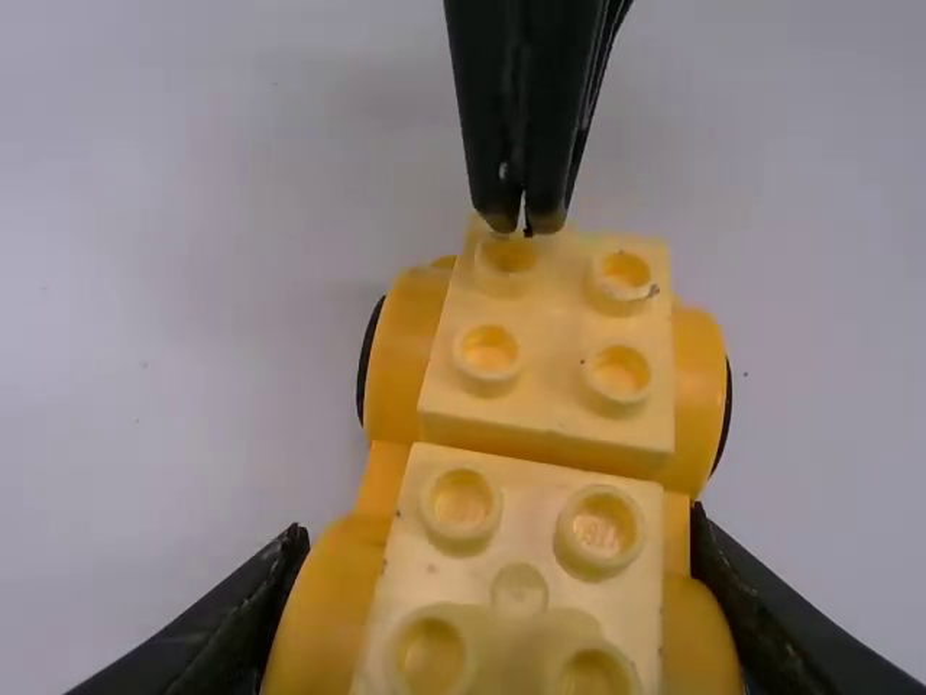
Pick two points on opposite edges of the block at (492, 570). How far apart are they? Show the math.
Actual span ~ 3.2 cm
Opposite edges: (382, 568), (662, 575)
Apparent span = sqrt((662 - 382)**2 + (575 - 568)**2) = 280 px
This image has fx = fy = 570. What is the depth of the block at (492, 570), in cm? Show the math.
Depth = focal length * actual span / apparent span = 570 * 3.2 / 280 = 6.5 cm
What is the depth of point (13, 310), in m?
0.128
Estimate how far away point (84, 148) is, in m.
0.157
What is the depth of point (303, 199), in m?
0.148
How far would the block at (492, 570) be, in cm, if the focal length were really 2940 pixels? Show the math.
Depth = focal length * actual span / apparent span = 2940 * 3.2 / 280 = 33.6 cm
